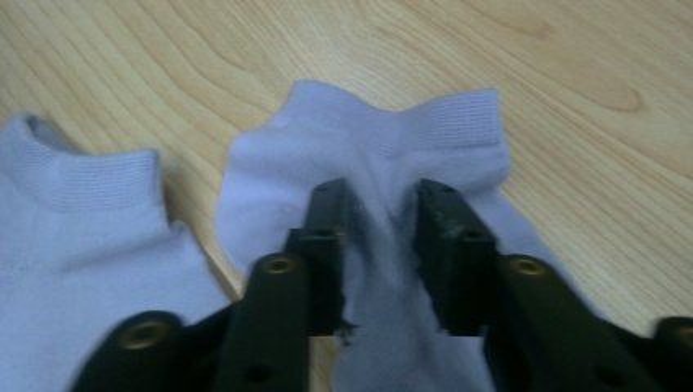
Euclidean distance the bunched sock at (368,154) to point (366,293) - 4 centimetres
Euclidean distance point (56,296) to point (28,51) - 9 centimetres
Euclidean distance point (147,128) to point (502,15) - 14 centimetres
